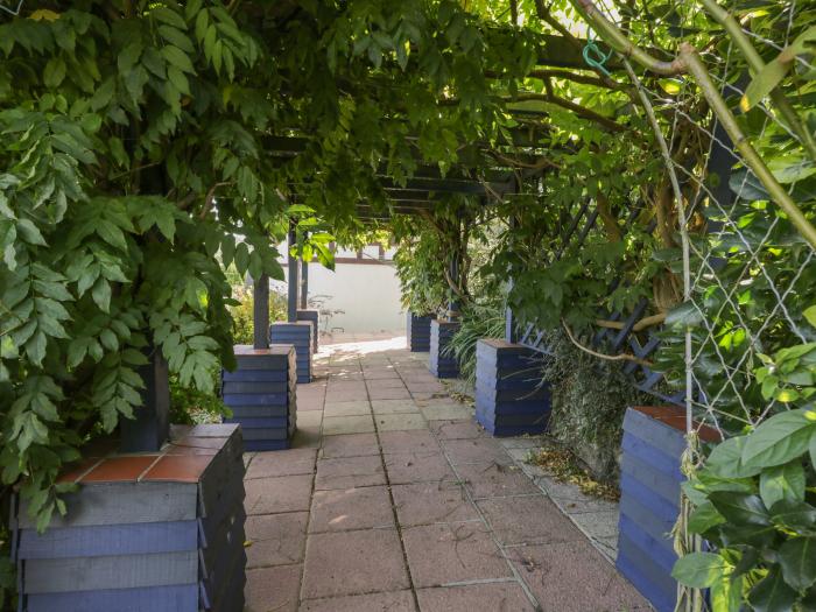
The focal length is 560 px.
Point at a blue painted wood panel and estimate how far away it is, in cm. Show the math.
Location: (108, 539)
Endpoints: (20, 546), (197, 534)
Apparent span = √((197 − 20)² + (546 − 534)²) = 177 px
Physical span ≈ 52.1 cm
Distance = focal length × physical span ÷ apparent span = 560 × 52.1 ÷ 177 = 164.8 cm
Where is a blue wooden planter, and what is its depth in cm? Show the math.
Location: (262, 395)
Endpoints: (260, 349), (266, 449)
Apparent span = √((266 − 260)² + (449 − 349)²) = 100 px
Physical span ≈ 66.2 cm
Distance = focal length × physical span ÷ apparent span = 560 × 66.2 ÷ 100 = 370.7 cm
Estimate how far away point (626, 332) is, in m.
2.879
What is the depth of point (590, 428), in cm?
315.0
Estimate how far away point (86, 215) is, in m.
1.484
